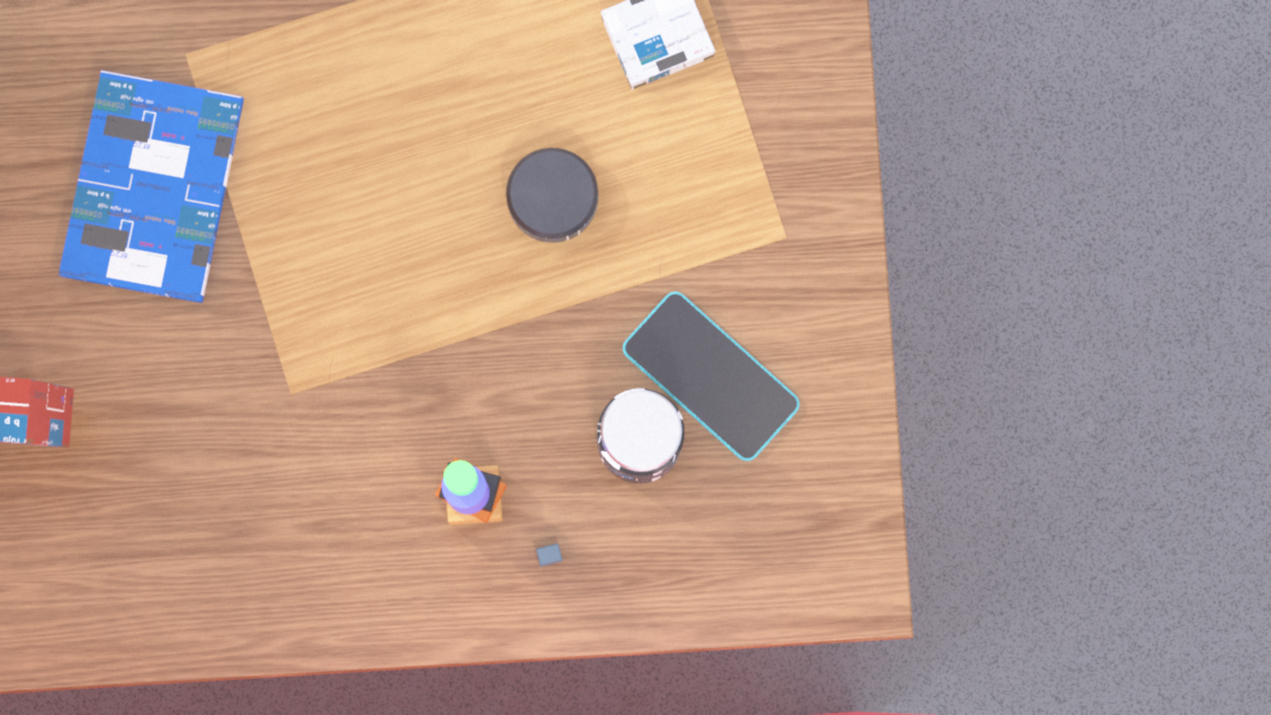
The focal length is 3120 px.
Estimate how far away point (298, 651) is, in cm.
285.7
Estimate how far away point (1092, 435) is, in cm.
370.2
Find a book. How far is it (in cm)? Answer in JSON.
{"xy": [151, 186], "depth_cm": 288.8}
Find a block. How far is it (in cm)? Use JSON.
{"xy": [549, 554], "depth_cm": 284.9}
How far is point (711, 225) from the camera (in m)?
2.904
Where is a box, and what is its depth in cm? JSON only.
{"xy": [656, 37], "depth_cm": 289.3}
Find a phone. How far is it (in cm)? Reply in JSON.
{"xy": [711, 376], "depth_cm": 288.2}
